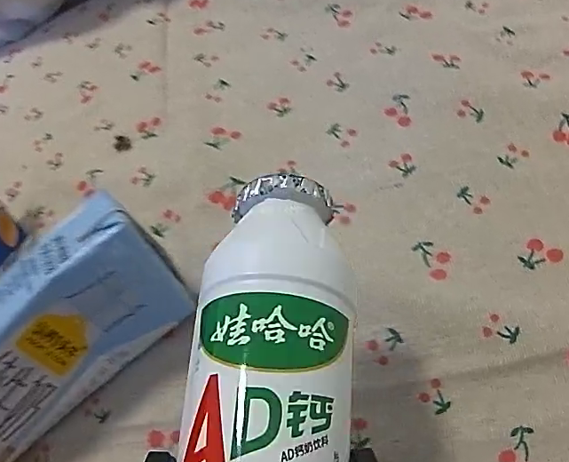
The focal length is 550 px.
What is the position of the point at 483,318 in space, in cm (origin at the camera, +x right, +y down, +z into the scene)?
(7.0, 2.9, 18.2)

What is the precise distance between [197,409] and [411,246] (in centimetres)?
12.4

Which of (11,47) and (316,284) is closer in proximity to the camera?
(316,284)

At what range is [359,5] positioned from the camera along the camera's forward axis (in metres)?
0.289

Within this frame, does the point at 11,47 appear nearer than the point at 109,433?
No

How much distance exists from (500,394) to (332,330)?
0.298ft

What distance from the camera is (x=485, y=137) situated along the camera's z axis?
0.226 metres

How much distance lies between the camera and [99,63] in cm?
31.5

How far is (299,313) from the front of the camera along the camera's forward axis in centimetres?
10.8

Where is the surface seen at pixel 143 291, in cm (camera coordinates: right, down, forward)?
(-4.7, 2.0, 17.9)

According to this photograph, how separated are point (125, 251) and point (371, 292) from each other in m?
0.088

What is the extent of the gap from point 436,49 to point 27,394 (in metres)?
0.241

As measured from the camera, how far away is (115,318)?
0.180m

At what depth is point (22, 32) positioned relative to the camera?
367 mm

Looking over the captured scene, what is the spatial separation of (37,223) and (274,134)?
0.124 m

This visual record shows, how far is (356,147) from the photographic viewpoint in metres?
0.237

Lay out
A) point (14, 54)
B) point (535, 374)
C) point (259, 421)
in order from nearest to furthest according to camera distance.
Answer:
1. point (259, 421)
2. point (535, 374)
3. point (14, 54)

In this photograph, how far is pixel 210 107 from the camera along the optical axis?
268mm

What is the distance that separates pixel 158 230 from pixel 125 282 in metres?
0.061

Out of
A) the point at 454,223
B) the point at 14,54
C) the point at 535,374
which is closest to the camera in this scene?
the point at 535,374

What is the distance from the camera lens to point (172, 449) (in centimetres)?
17.8

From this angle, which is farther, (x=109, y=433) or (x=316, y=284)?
(x=109, y=433)

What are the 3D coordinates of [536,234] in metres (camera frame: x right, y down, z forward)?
(0.097, -0.001, 0.196)
